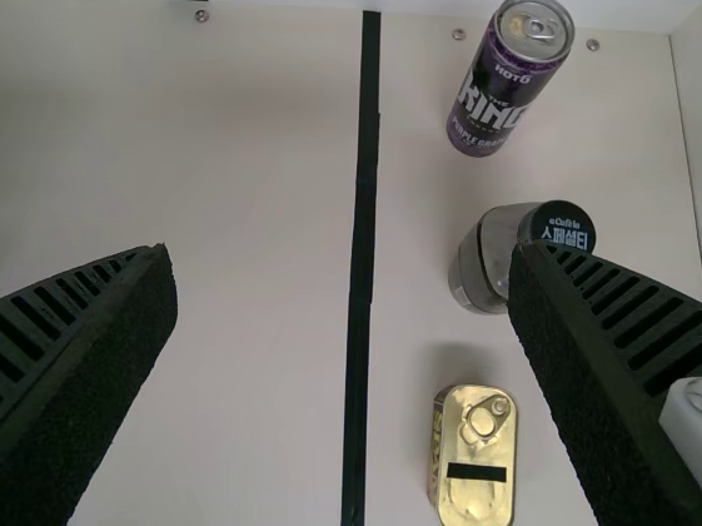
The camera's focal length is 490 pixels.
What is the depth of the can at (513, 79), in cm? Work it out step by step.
Real size ~ 5.2 cm
Opposite edges: (476, 52), (535, 96)
Apparent size = sqrt((535 - 476)**2 + (96 - 52)**2) = 74 px
Distance from the camera = focal length * real size / apparent size = 490 * 5.2 / 74 = 34.4 cm
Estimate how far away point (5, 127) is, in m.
0.439
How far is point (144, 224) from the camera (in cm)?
42.2
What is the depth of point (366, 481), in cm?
37.9
